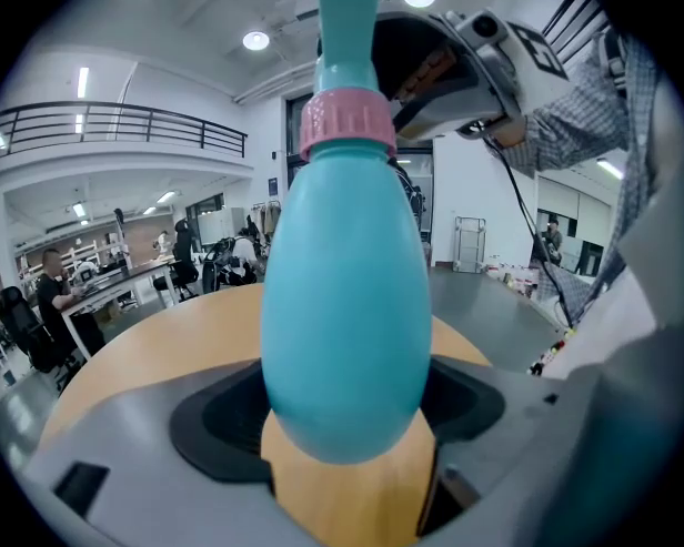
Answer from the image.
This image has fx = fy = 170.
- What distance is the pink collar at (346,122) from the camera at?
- Its depth is about 4.8 centimetres.
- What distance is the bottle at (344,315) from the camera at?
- Its depth is about 4.8 centimetres.
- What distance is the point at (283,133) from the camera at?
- Its depth is about 374.0 centimetres.
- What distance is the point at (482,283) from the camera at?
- Its depth is about 262.3 centimetres.
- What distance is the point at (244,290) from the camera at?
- Its depth is about 63.8 centimetres.
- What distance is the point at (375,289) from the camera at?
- Its depth is about 4.8 centimetres.
